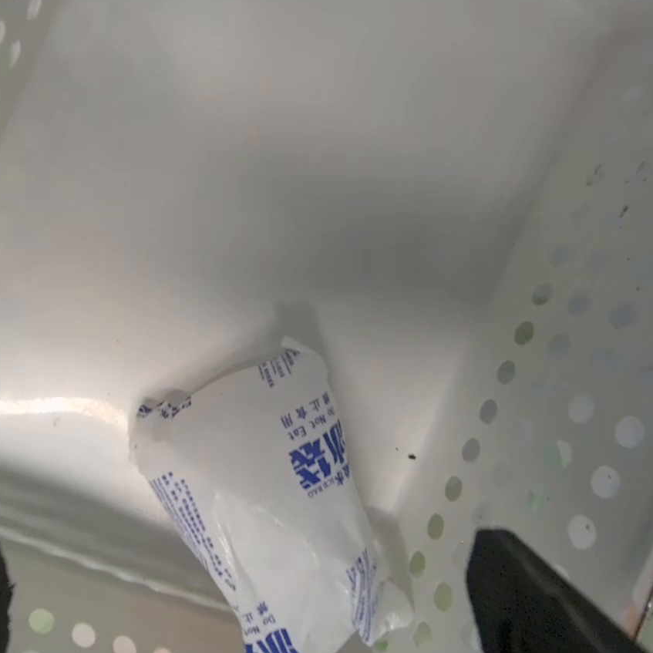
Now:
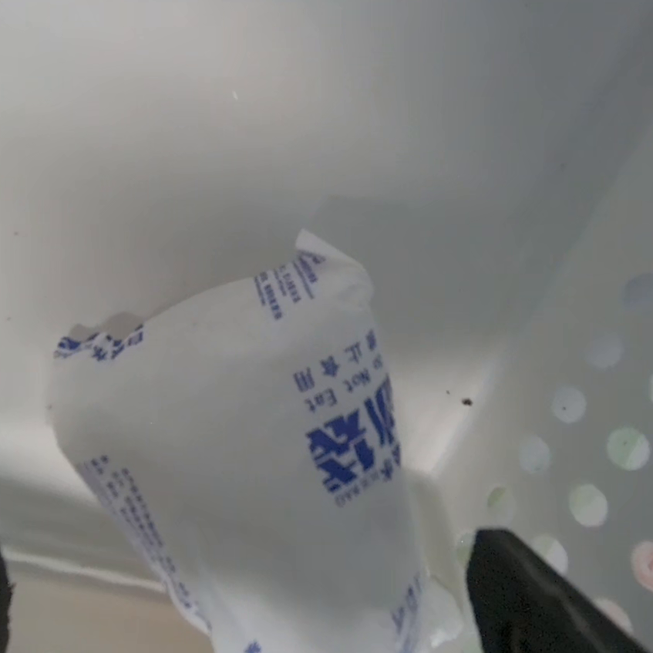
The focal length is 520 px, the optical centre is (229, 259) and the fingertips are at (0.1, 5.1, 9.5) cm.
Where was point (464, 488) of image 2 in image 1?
[414, 520]
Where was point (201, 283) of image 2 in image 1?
[224, 371]
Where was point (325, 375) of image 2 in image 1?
[299, 417]
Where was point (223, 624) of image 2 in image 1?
[244, 586]
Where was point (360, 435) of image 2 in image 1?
[321, 454]
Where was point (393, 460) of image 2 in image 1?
[343, 473]
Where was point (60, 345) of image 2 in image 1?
[140, 410]
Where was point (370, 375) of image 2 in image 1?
[326, 419]
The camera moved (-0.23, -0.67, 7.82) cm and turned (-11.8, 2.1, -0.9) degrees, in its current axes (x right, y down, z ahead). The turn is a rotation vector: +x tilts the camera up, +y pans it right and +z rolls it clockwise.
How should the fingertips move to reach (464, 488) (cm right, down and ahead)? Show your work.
Same point in image 1: (414, 520)
Lens distortion: small
Without the rotation = (414, 520) rotated by (11.8, -2.1, 0.9) degrees = (377, 397)
Disparity in y = 397 − 488 = -91 px
Pixels from centre = 397 − 259 = 138 px
Depth = (focal length × move down − pixels from centre × move ahead) ÷ disparity = (520 × (-0.67) − 138 × 7.82) ÷ (-91) = (-348.4 − 1079.16) ÷ (-91) = -1427.56 ÷ (-91) = 15.7 cm
Right of the camera ≈ 7.1 cm
Down from the camera ≈ 6.4 cm
Offset = (right, down, depth) − fingertips = (7.1, 6.4, 15.7) − (0.1, 5.1, 9.5) = (7.0, 1.3, 6.2) cm
If I closed now, would that point be between the fingertips? no
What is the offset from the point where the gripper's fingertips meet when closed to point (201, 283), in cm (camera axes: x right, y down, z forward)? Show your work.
Same point in image 1: (224, 371)
Lens distortion: small, but non-square pixels can throw off triangulation
Estimated depth ≈ 12.2 cm
Right of the camera = (x − centre x) × depth ÷ focal length = (201 − 229) × 12.2 ÷ 520 = -0.7 cm
Down from the camera = (y − centre y) × depth ÷ focal length = (283 − 259) × 12.2 ÷ 520 = 0.6 cm
Offset = (right, down, depth) − fingertips = (-0.7, 0.6, 12.2) − (0.1, 5.1, 9.5) = (-0.8, -4.5, 2.7) cm
If I closed now, would that point be between the fingertips? no
